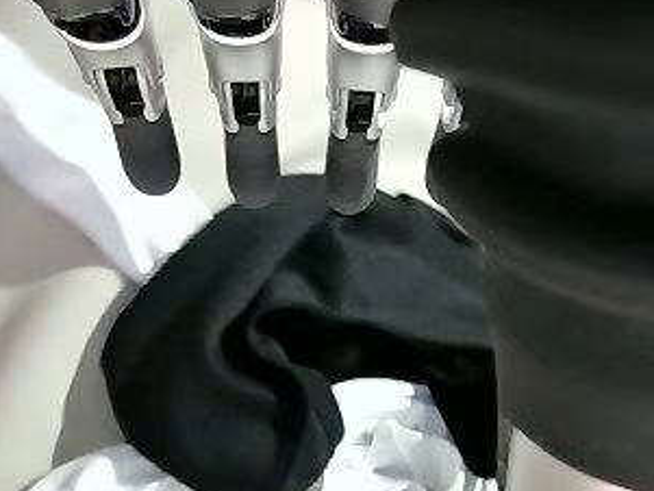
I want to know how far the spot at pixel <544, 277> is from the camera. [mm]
58 millimetres
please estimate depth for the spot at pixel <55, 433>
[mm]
347 millimetres
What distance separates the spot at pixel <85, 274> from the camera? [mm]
365 millimetres
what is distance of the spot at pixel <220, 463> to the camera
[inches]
12.8 inches
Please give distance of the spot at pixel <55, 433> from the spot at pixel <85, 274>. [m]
0.087 metres
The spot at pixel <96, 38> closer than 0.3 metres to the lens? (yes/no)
Yes
